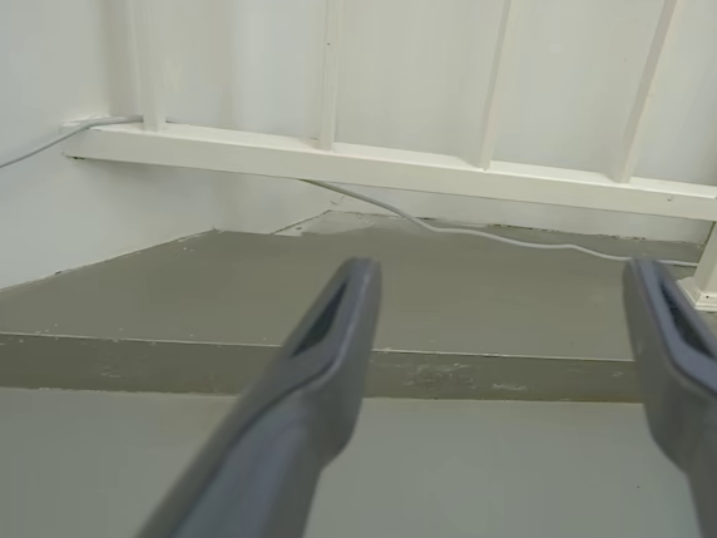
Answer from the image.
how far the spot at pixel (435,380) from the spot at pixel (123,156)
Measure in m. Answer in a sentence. The vector from the spot at pixel (435,380) to the spot at pixel (123,156) has a length of 0.445 meters.
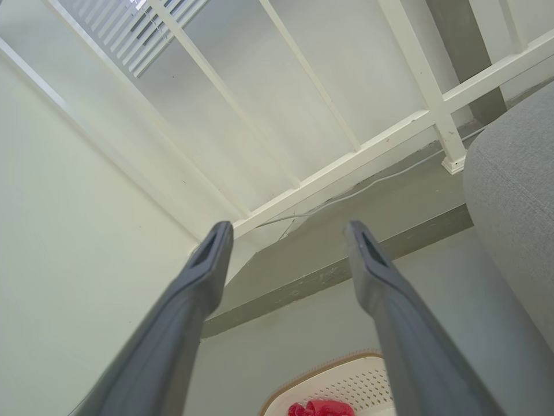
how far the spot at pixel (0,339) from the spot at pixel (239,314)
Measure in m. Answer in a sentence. The vector from the spot at pixel (0,339) to the spot at pixel (239,314) has a length of 0.662 meters.
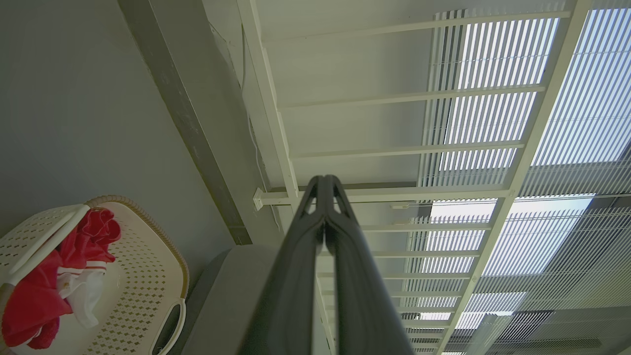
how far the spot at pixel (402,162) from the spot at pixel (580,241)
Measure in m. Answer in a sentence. The vector from the spot at pixel (402,162) to the spot at pixel (580,241) has a length of 1.072 meters.
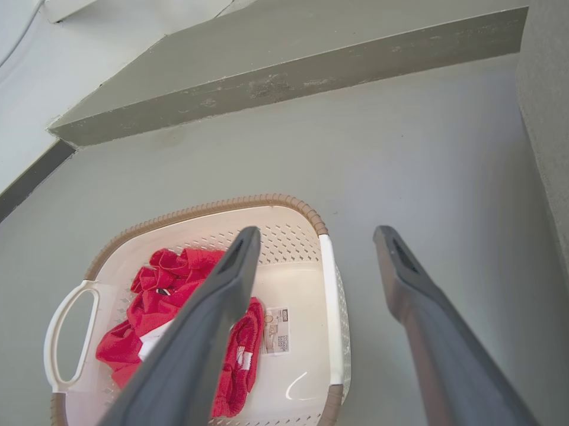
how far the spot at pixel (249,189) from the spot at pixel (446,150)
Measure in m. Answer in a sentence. The vector from the spot at pixel (249,189) to the spot at pixel (446,150) has a length of 0.319 meters.
